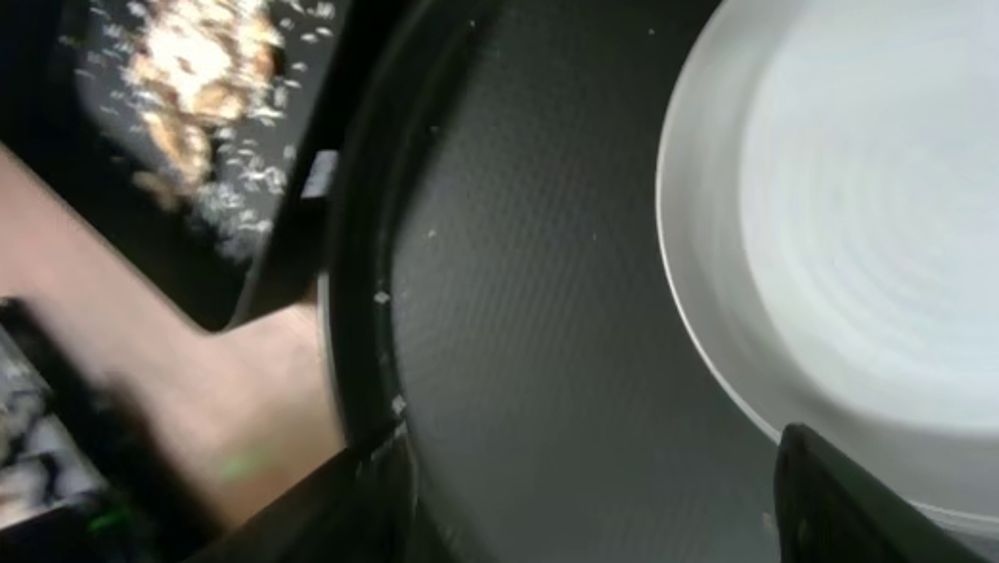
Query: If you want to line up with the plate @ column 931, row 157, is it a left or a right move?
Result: Right.
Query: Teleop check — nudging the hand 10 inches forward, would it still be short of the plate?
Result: Nope.
